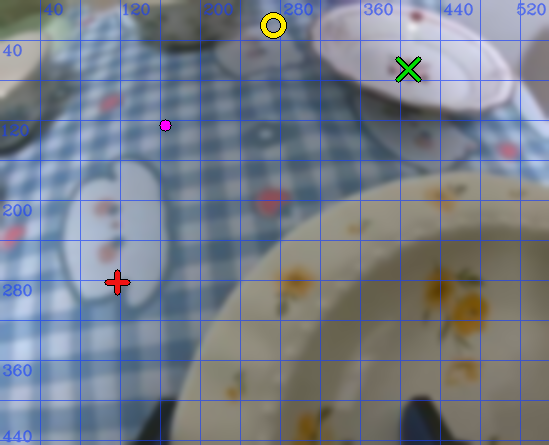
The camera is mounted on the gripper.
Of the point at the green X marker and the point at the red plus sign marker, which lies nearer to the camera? the point at the red plus sign marker
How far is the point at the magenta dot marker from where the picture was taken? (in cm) 30cm
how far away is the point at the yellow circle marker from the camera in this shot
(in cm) 39cm
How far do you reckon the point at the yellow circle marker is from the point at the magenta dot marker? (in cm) 17cm
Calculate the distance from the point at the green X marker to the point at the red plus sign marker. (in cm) 29cm
